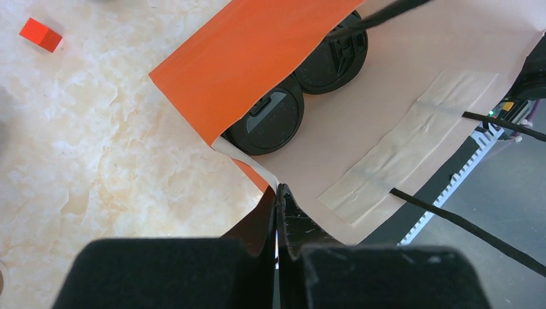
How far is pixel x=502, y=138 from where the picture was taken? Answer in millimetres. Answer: 437 millimetres
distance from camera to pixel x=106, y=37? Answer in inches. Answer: 14.4 inches
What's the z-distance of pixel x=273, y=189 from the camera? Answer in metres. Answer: 0.131 metres
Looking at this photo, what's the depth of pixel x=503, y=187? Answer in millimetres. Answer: 435 millimetres
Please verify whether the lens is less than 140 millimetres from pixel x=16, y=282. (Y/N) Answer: N
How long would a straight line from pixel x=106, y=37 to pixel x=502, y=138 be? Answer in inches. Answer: 23.8 inches
